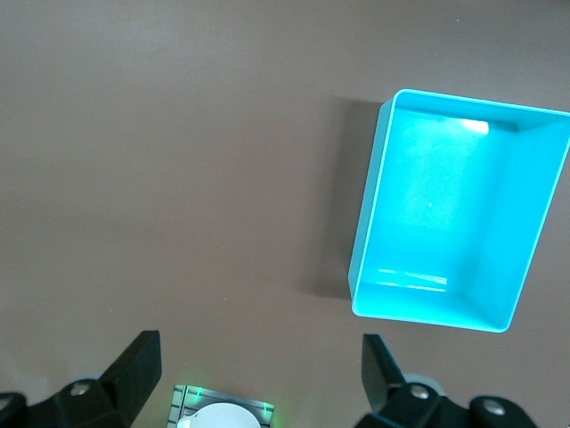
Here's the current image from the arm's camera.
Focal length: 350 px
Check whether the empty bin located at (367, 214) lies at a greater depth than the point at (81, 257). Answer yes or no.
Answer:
no
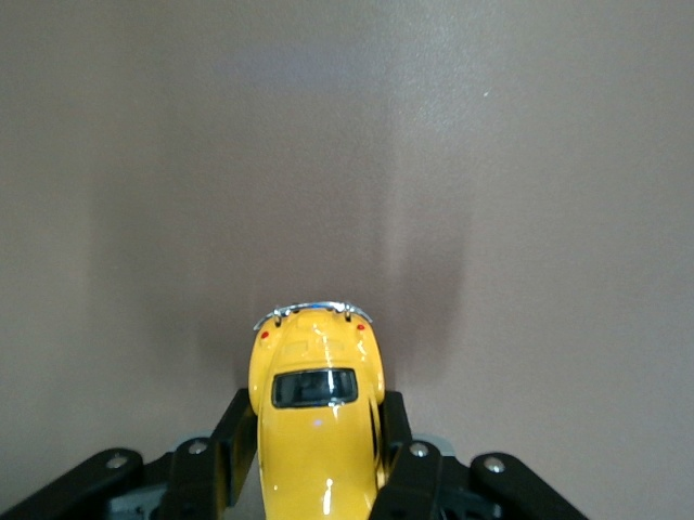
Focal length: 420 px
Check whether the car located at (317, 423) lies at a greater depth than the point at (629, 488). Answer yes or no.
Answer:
no
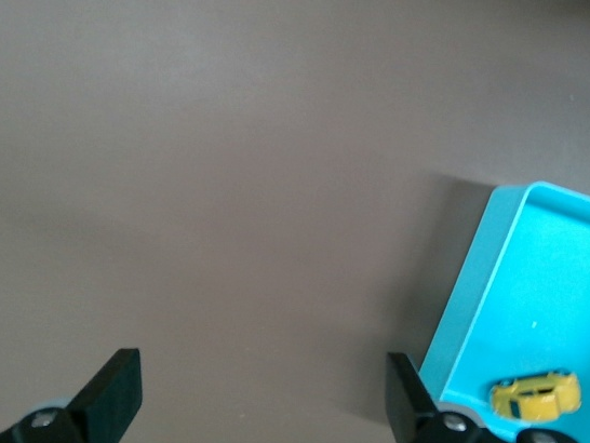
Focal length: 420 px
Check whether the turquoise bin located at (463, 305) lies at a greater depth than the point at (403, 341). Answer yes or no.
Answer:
no
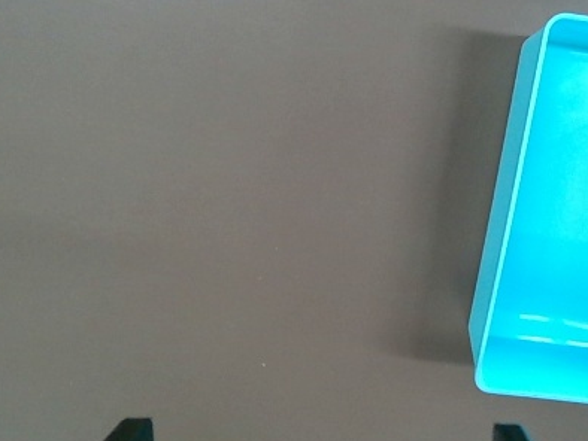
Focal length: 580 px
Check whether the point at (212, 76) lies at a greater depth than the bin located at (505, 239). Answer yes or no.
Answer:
yes
